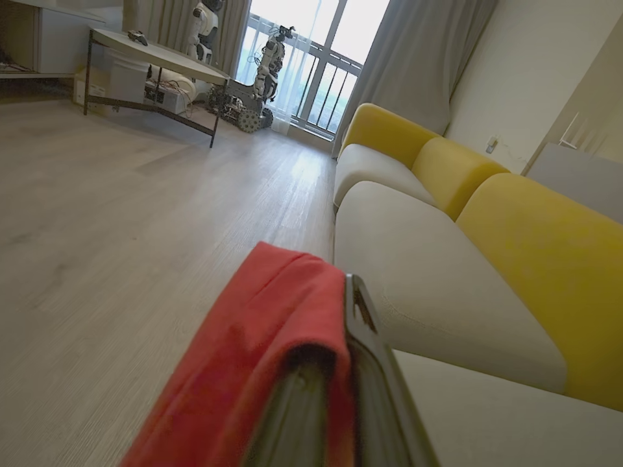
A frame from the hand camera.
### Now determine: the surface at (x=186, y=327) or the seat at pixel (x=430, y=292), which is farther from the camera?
the surface at (x=186, y=327)

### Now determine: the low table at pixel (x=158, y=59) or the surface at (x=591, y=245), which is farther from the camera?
the low table at pixel (x=158, y=59)

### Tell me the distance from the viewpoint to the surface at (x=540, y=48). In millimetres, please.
2135 millimetres

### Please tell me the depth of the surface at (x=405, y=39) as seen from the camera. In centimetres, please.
336.6 centimetres

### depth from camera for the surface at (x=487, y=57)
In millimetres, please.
3023 millimetres

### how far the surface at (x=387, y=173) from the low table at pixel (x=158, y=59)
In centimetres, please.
147.9 centimetres

